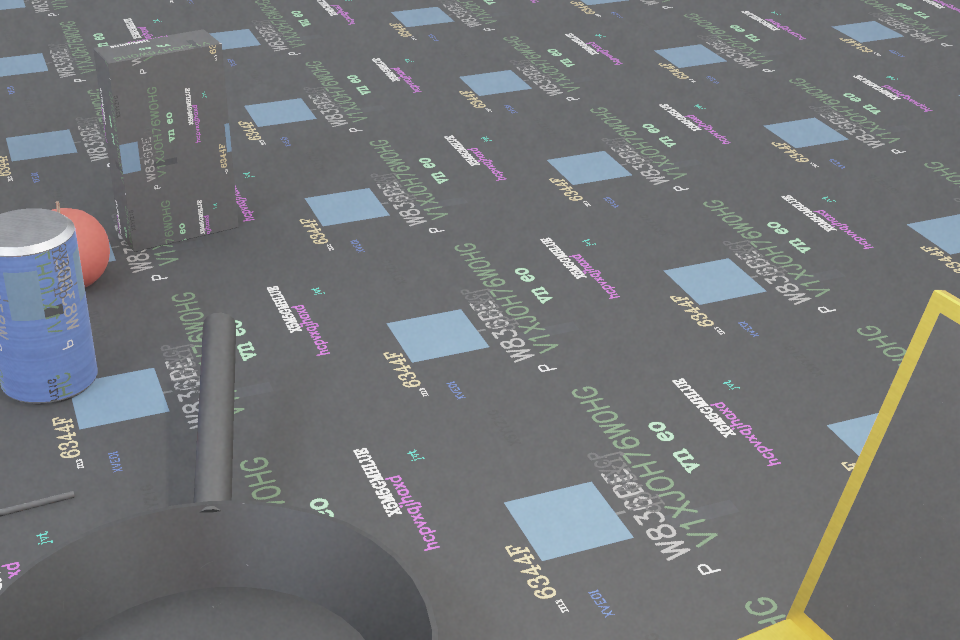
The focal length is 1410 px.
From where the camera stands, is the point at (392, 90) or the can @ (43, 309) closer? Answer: The can @ (43, 309)
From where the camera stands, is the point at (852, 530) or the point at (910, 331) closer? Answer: The point at (852, 530)
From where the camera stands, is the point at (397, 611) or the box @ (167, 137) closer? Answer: The point at (397, 611)
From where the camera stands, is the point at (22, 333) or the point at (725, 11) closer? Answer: The point at (22, 333)
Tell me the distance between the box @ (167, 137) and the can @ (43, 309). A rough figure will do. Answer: 25 cm
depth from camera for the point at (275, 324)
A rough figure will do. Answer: 107 cm
